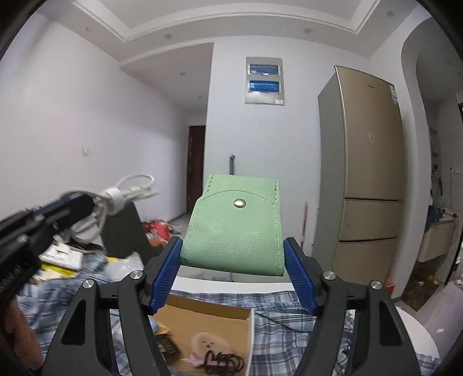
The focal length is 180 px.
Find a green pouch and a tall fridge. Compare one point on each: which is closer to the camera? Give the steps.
Green pouch: pixel (233, 232), depth ≈ 12.3 cm
Tall fridge: pixel (362, 184), depth ≈ 80.5 cm
Compare the depths: 12.3 < 80.5
Closer: green pouch
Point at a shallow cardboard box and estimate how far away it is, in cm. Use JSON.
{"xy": [187, 318], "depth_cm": 31.9}
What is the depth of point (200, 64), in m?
1.805
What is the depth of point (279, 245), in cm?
11.5
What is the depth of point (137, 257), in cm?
49.1
